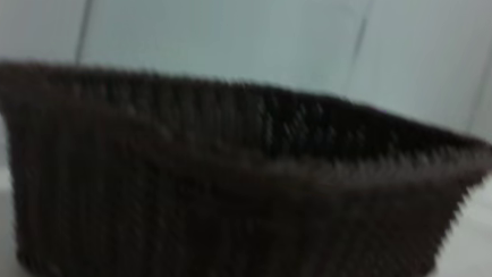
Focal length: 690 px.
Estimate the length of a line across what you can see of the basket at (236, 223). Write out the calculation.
Real size ~ 22.7 cm
Edge pixels: (14, 203), (440, 247)
Size in pixels = sqrt((440 - 14)**2 + (247 - 203)**2) = 428 px
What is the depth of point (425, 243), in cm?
36.1
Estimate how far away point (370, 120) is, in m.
0.455
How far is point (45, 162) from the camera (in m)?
0.294
